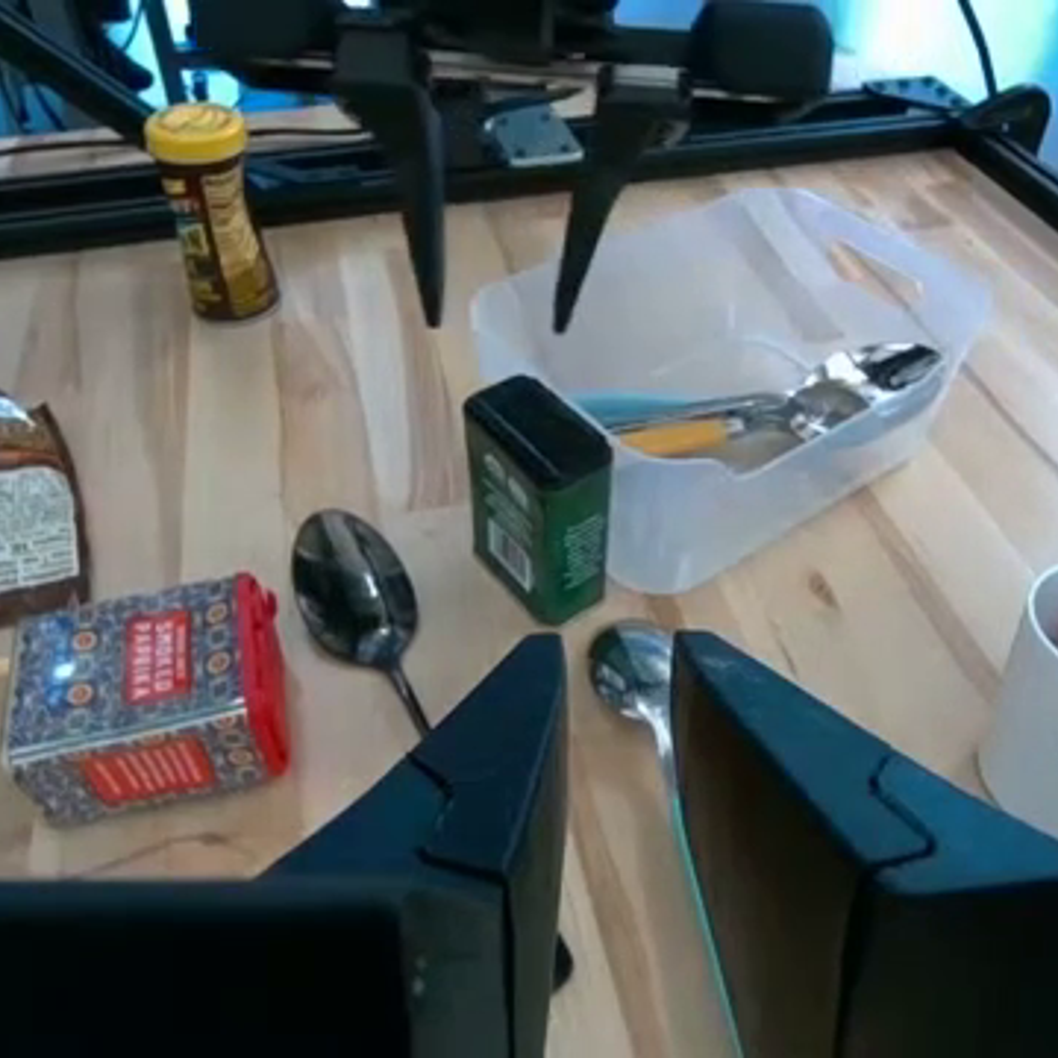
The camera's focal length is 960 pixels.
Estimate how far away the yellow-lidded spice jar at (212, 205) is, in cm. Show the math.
True span ≈ 11.1 cm
Endpoints: (188, 105), (241, 319)
Span in the image = sqrt((241 - 188)^2 + (319 - 105)^2) = 220 px
Distance from the camera = focal length * true span / span in the image = 960 * 11.1 / 220 = 48.4 cm
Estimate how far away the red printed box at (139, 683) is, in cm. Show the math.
True span ≈ 7.0 cm
Endpoints: (123, 600), (162, 802)
Span in the image = sqrt((162 - 123)^2 + (802 - 600)^2) = 206 px
Distance from the camera = focal length * true span / span in the image = 960 * 7.0 / 206 = 32.6 cm
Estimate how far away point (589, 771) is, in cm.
33.8
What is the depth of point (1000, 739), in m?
0.317
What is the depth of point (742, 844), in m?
0.081
